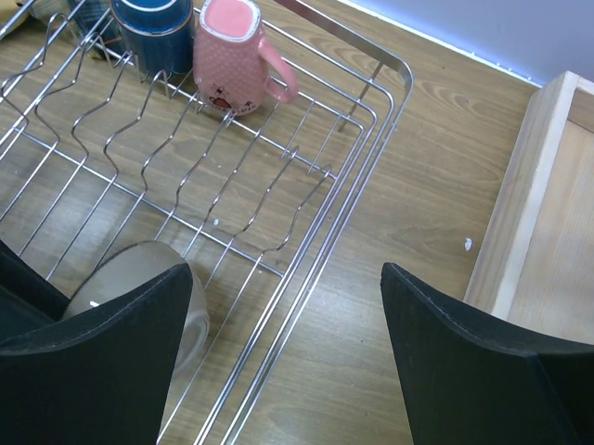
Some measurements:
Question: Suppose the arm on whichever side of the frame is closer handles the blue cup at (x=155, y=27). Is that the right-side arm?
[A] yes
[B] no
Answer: [B]

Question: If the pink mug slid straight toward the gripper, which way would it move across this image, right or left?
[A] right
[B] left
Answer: [A]

